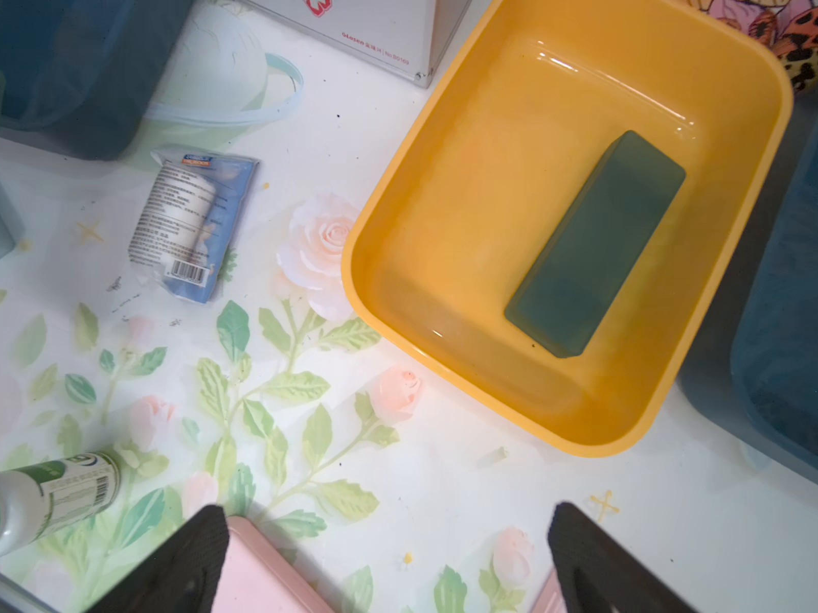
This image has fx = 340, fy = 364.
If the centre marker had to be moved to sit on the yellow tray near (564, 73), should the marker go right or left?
right

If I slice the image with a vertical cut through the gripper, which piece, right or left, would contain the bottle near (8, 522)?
left

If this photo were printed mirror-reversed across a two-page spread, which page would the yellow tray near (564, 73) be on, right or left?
left

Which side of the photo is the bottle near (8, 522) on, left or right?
left

